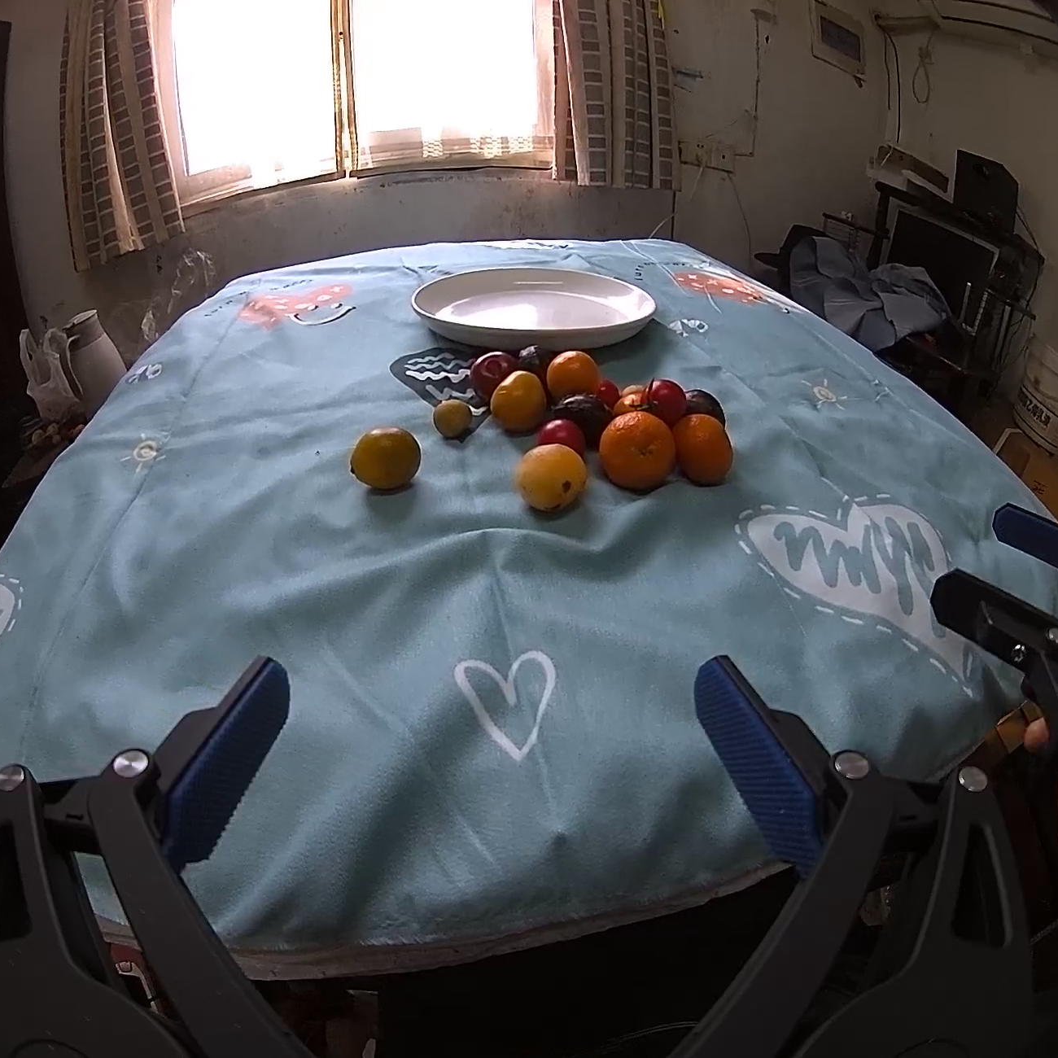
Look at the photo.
the small yellow fruit seen at [551, 475] measured width - 1.5 inches.
shallower of the small yellow fruit seen at [551, 475] and the white plate - The small yellow fruit.
